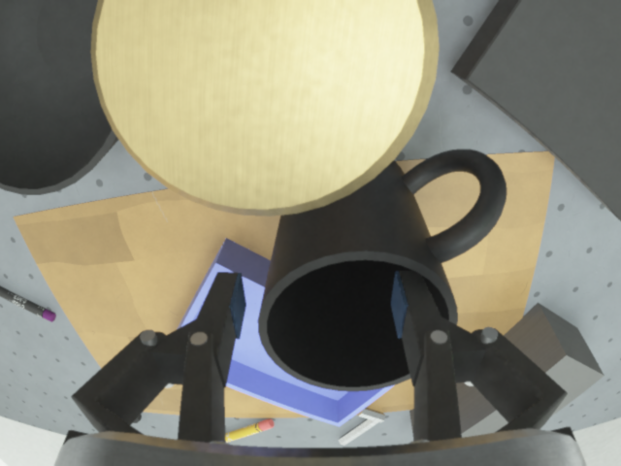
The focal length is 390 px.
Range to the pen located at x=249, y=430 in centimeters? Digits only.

32.2

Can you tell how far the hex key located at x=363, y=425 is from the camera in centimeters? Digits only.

31.2

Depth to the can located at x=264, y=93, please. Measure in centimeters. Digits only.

7.0

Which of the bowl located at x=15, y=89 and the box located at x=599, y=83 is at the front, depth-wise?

box

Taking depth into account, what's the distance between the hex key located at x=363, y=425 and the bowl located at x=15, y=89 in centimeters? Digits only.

35.9

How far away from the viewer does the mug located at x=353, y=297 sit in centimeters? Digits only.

18.6

